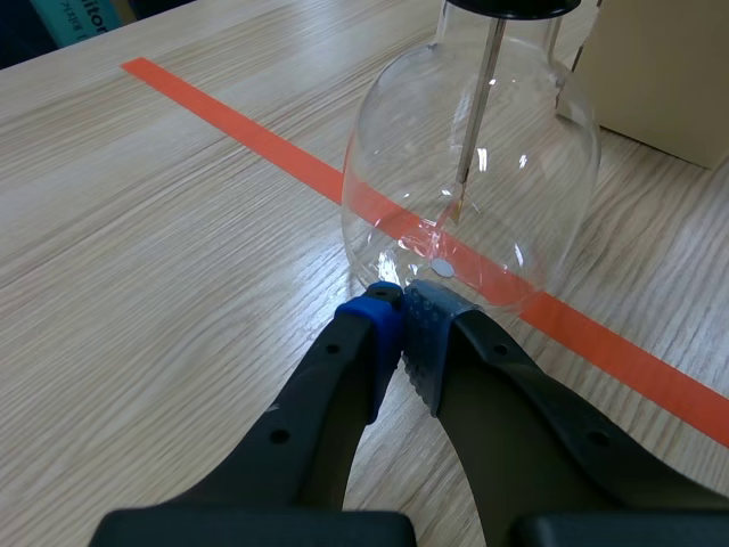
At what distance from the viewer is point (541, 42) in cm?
12.0

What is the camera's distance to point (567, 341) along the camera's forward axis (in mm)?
185

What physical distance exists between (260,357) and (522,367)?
0.401 feet

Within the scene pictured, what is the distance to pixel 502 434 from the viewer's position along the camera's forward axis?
3.30 inches

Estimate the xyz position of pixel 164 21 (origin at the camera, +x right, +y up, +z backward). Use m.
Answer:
(-0.173, 0.223, -0.377)

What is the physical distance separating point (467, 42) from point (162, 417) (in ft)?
0.532

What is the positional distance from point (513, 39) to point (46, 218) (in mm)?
239

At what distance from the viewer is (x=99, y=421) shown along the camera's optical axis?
0.544 feet

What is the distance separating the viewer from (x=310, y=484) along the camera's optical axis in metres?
0.062

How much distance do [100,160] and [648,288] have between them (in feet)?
0.986

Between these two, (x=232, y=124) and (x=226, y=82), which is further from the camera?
(x=226, y=82)

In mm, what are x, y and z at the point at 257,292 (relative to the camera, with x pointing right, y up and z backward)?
(-50, -4, -201)

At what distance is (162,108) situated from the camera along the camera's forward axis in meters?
0.294

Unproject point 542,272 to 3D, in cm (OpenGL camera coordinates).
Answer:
(7.9, 0.5, -20.4)

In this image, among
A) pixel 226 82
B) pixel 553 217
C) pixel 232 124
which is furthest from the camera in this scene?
pixel 226 82

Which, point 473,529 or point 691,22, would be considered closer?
point 473,529

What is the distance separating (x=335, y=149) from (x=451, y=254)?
137 millimetres

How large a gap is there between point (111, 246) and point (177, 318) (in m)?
0.061

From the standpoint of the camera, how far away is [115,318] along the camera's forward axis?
193 millimetres

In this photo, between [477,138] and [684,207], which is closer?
[477,138]

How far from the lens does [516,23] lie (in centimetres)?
11.5

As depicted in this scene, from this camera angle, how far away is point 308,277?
20.6 centimetres

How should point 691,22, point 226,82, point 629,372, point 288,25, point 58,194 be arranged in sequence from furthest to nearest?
point 288,25, point 226,82, point 58,194, point 691,22, point 629,372
